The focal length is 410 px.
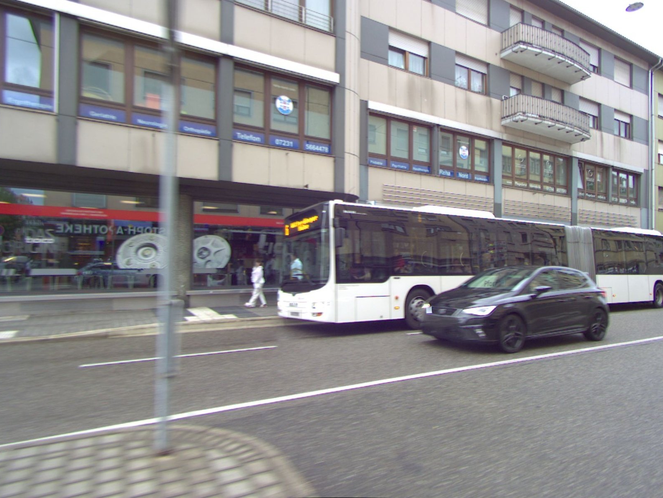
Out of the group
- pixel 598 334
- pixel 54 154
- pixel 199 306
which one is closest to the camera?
pixel 598 334

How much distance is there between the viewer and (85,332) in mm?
8961

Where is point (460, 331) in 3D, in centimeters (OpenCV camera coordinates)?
(225, 139, 706)

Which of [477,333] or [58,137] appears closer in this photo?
[477,333]

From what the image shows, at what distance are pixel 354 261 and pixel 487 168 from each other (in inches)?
462

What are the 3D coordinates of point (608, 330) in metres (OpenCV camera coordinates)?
(5.51, 1.56, 7.94)

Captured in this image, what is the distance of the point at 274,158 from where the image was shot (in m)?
11.9

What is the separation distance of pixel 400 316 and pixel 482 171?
454 inches

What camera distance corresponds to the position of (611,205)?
76.2 feet

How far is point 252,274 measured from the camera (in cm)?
1219

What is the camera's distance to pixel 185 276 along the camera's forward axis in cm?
1183

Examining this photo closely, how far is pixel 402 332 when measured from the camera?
30.7ft

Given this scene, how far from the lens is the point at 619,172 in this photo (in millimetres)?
26053

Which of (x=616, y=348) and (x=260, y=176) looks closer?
(x=616, y=348)

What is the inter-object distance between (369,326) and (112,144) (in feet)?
24.7

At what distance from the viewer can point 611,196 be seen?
26.8 m

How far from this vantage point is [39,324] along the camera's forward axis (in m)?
9.65

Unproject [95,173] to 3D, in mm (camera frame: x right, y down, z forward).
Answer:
(-5722, -1760, 10086)

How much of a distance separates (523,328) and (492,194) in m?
12.7

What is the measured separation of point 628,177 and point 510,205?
38.3 ft

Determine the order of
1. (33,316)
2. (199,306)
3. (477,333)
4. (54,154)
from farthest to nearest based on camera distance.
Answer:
1. (199,306)
2. (33,316)
3. (54,154)
4. (477,333)

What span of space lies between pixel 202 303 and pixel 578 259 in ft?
39.0
